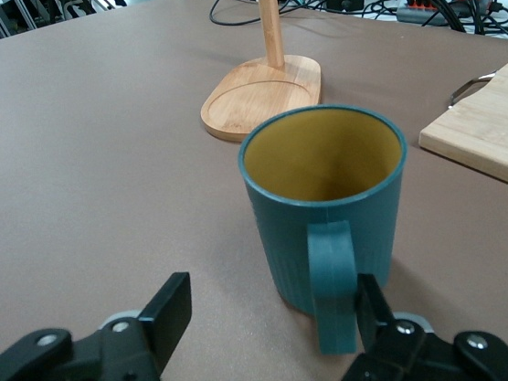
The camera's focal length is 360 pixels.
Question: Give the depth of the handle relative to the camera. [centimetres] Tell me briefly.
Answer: Roughly 14 cm.

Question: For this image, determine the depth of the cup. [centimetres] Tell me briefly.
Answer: Estimated at 24 cm.

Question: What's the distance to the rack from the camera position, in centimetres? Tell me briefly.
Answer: Around 45 cm.

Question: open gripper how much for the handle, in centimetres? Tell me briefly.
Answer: About 2 cm.

